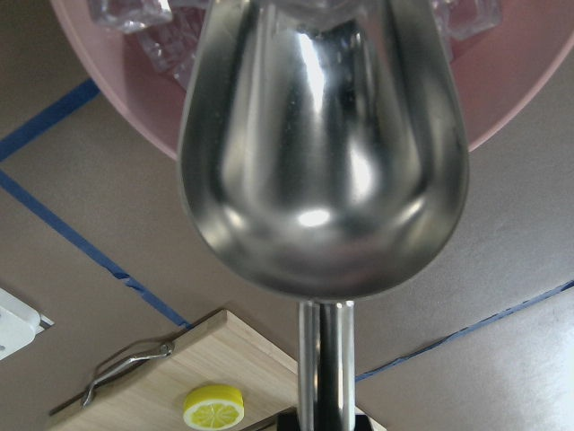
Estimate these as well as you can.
### I need the depth offset of the spot at pixel (87, 342) relative to the spot at pixel (127, 214), please.
(A) 121 millimeters
(B) 73 millimeters
B

### camera to the spot at pixel (500, 123) distance pls
(A) 81 millimeters
(B) 178 millimeters
(C) 37 millimeters
(D) 392 millimeters
B

### depth of the spot at pixel (532, 25)
(A) 637 millimeters
(B) 1241 millimeters
(C) 327 millimeters
(D) 168 millimeters
D

### What's the depth of the spot at pixel (444, 398) in this frame?
(A) 1104 millimeters
(B) 524 millimeters
(C) 2327 millimeters
(D) 4902 millimeters
B

